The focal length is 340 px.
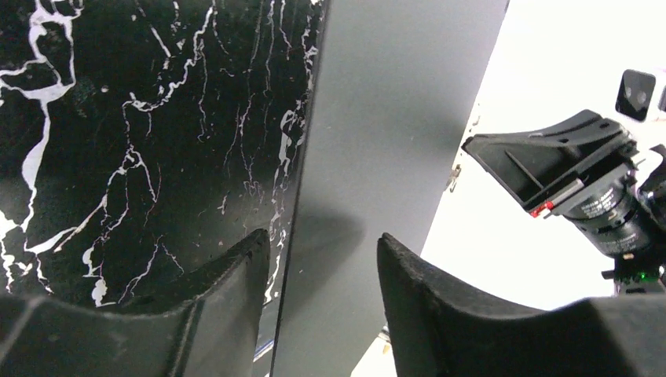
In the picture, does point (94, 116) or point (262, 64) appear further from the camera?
point (262, 64)

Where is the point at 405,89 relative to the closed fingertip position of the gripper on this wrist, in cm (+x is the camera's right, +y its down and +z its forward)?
(4.0, -6.7, 1.2)

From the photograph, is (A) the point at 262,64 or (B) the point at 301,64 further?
(B) the point at 301,64

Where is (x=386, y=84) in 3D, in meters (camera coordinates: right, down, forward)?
(0.025, -0.046, 0.146)

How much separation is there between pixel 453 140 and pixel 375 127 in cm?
12.0

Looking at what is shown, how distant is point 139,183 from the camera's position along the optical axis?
0.657 ft

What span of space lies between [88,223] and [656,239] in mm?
467

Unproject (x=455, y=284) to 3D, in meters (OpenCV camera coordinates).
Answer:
(0.032, 0.023, 0.083)

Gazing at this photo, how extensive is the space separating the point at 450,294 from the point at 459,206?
793mm

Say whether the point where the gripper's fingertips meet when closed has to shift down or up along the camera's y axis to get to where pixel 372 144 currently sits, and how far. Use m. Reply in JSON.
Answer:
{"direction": "up", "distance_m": 0.039}

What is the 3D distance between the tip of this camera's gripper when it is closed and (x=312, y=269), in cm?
1.8

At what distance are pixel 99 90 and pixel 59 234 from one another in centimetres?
7.6

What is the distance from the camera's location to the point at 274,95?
281 mm

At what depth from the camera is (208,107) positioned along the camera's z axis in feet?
0.744

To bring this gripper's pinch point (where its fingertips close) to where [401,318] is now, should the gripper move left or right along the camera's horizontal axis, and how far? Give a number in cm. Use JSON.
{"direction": "right", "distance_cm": 2.3}

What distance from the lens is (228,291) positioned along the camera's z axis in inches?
3.32

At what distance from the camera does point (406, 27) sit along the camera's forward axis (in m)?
0.142

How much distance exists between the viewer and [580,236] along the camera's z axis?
70.2cm

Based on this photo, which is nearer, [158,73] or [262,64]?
[158,73]

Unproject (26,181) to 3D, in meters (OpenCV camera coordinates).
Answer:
(-0.136, -0.005, 0.151)

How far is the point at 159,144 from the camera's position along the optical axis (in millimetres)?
203

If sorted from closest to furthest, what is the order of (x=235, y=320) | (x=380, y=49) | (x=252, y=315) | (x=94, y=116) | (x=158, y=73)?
(x=235, y=320) < (x=252, y=315) < (x=380, y=49) < (x=94, y=116) < (x=158, y=73)

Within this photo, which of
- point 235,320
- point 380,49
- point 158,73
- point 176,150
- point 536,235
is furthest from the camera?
point 536,235

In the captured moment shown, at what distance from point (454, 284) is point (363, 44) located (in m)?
0.088

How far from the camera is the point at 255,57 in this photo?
0.249m

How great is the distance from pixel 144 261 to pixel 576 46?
835 mm

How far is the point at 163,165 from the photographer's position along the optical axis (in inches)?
8.31
